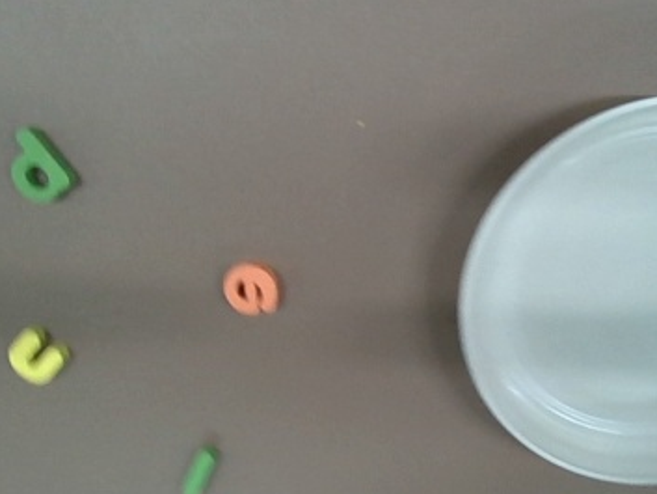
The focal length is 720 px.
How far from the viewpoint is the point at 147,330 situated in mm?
383

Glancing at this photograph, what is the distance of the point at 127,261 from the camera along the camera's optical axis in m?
0.372

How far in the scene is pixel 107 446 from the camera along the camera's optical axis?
40.8cm

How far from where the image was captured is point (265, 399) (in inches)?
15.29

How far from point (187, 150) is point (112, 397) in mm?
143

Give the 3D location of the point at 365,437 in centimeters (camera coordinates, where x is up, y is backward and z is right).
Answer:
(-10.3, -38.9, 2.1)

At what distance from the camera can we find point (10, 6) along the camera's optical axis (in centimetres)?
34.0

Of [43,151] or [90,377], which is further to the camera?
[90,377]

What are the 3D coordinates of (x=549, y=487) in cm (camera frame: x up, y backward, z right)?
(-13.4, -38.7, 12.3)

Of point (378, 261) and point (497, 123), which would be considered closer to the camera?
point (497, 123)

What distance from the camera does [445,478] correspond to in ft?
1.285

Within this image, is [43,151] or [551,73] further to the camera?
[43,151]

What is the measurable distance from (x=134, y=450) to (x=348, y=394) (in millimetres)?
124

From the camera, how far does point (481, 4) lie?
31.5 cm

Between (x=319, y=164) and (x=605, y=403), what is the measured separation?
0.632 ft

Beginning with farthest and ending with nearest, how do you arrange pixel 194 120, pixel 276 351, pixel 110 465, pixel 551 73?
pixel 110 465
pixel 276 351
pixel 194 120
pixel 551 73

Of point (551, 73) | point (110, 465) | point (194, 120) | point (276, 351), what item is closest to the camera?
point (551, 73)

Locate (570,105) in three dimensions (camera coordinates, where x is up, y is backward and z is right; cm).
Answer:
(6.6, -32.4, 11.2)

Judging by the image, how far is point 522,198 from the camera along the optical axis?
0.322 meters

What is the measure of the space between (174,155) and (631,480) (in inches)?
11.04

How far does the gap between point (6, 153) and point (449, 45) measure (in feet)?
0.706

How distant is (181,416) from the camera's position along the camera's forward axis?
0.397 metres

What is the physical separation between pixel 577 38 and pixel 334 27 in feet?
0.360
